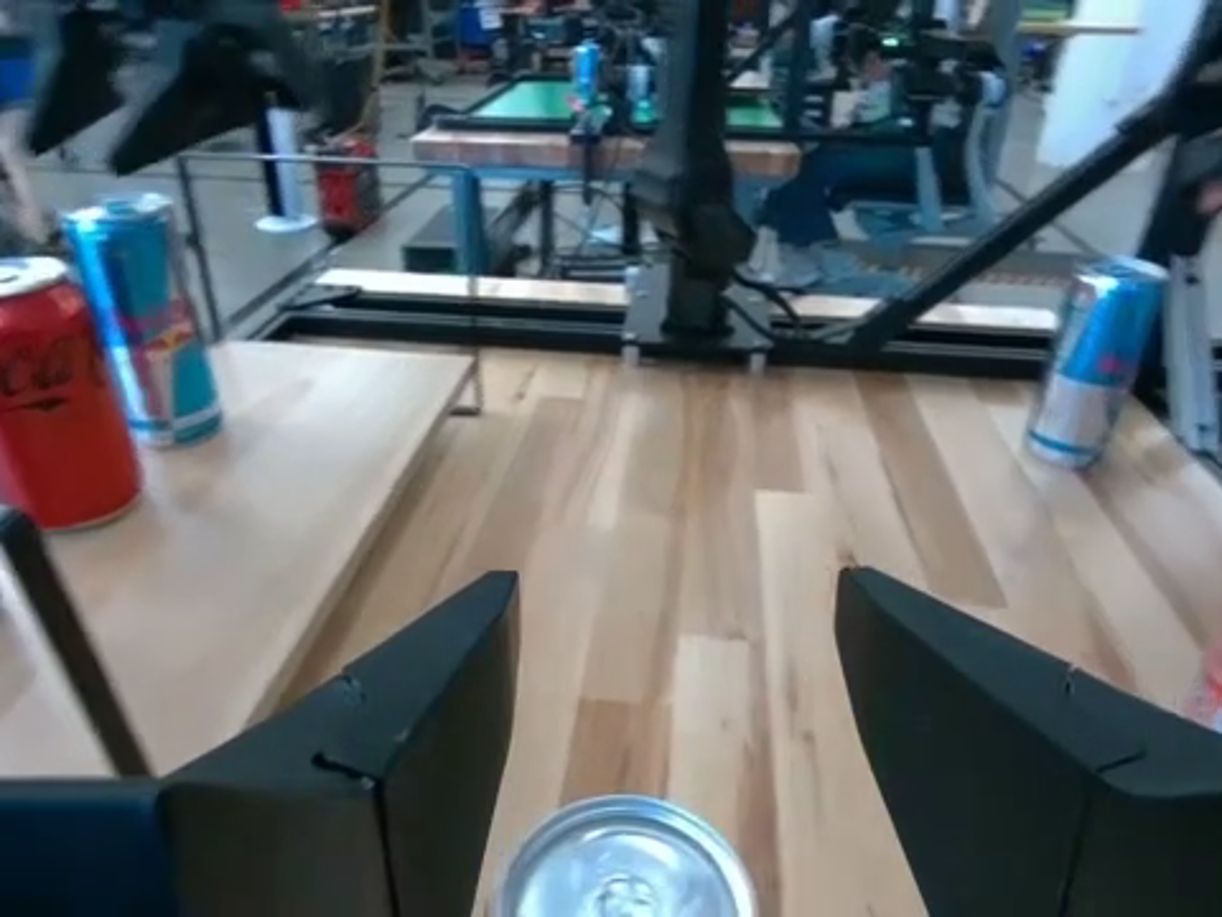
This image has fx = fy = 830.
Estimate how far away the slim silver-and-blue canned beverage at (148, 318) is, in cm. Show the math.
Real span ≈ 13.7 cm
Endpoints: (113, 201), (186, 442)
Span in the image = sqrt((186 - 113)^2 + (442 - 201)^2) = 252 px
Distance from the camera = focal length * real span / span in the image = 830 * 13.7 / 252 = 45.1 cm
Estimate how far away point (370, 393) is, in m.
0.55
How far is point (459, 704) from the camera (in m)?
0.08
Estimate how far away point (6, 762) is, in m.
0.29
